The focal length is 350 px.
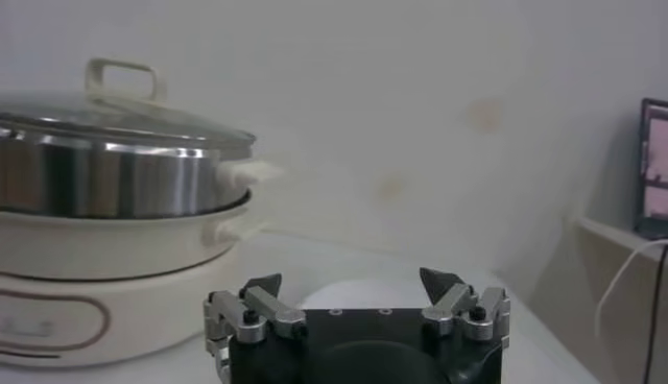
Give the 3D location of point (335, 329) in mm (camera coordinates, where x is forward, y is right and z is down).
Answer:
(153, -1, 58)

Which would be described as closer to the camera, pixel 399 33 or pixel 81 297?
pixel 81 297

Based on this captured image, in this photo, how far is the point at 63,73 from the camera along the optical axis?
2.345 ft

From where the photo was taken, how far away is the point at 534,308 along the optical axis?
30.21 inches

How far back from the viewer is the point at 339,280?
0.58 m

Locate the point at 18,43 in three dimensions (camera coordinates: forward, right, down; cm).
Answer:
(70.8, -66.0, -32.1)

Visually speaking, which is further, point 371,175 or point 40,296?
point 371,175

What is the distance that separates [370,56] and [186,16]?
0.38 m

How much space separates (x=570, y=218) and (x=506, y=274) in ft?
0.59

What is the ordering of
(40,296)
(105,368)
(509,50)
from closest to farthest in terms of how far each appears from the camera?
(40,296) → (105,368) → (509,50)

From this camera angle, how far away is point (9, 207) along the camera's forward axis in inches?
10.14

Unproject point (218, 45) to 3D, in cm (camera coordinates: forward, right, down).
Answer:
(69.8, -24.1, -31.2)

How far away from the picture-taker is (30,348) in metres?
0.29

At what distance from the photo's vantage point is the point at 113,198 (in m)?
0.28

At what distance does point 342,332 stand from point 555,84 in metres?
0.75

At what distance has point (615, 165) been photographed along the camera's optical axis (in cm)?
71.1

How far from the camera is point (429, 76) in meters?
0.69

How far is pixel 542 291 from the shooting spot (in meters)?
0.76

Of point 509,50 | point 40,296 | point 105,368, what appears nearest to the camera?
point 40,296

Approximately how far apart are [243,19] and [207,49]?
0.317ft

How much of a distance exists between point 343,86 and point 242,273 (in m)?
0.42

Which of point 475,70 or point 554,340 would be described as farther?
point 475,70

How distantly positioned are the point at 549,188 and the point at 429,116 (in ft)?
0.98
